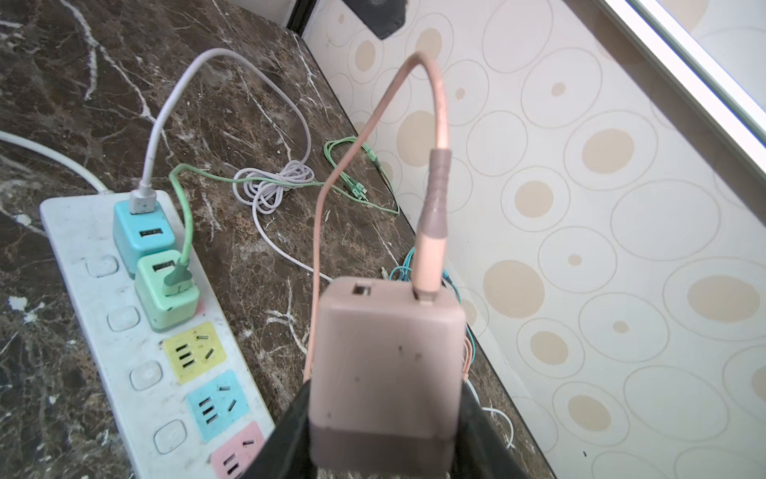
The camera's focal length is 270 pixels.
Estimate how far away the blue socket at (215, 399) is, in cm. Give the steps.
Physical size ≈ 3.4 cm
Opposite edges: (206, 384), (230, 424)
Apparent size = √((230 − 206)² + (424 − 384)²) = 47 px
Distance from the camera = focal length × physical size / apparent size = 270 × 3.4 / 47 = 19.5 cm
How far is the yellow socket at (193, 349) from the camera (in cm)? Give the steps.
Physical size ≈ 3.4 cm
Opposite edges: (185, 331), (204, 372)
Apparent size = √((204 − 185)² + (372 − 331)²) = 45 px
Distance from the camera = focal length × physical size / apparent size = 270 × 3.4 / 45 = 20.4 cm
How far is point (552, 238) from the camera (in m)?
0.450
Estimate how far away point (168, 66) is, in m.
0.361
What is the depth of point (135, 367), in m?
0.182
